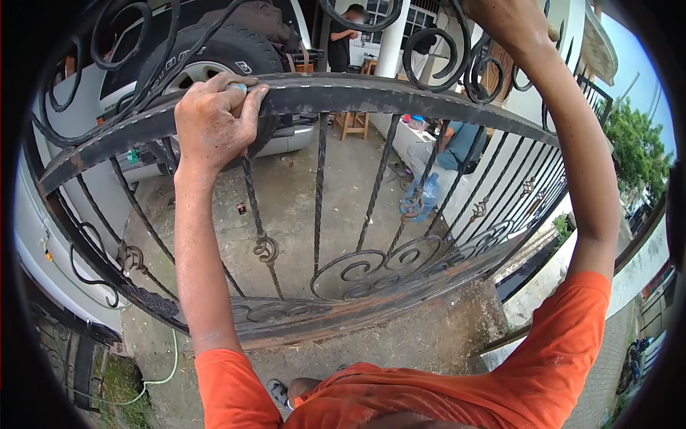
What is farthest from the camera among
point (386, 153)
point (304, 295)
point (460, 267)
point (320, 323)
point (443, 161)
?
point (443, 161)

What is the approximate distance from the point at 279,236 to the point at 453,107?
1487 millimetres

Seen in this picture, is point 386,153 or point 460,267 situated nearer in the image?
point 386,153

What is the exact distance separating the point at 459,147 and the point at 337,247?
1281mm

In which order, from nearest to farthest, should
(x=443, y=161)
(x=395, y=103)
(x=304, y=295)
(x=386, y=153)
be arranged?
(x=395, y=103)
(x=386, y=153)
(x=304, y=295)
(x=443, y=161)

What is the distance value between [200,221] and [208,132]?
95 millimetres

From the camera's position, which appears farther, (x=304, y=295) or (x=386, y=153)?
(x=304, y=295)

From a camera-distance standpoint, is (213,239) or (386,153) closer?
(213,239)

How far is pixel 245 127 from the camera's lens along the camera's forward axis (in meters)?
0.18

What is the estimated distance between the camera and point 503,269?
6.119 feet

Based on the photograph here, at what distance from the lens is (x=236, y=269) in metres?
1.36

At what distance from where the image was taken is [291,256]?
4.971ft

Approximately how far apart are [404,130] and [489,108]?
223.8 cm

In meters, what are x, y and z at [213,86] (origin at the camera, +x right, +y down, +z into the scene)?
(-0.129, -0.121, 0.151)

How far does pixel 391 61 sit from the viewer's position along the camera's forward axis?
8.255 feet

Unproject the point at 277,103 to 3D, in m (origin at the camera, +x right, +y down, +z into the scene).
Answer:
(-0.082, -0.125, 0.215)

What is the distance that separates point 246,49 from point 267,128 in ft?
1.23

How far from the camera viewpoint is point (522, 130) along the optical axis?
389 millimetres

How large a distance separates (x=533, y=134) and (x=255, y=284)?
5.396ft

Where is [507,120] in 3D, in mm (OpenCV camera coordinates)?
(338, -203, 349)

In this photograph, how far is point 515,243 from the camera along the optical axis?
56.61 inches

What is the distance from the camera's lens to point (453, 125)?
1.46 m

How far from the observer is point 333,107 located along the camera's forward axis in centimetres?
24.4
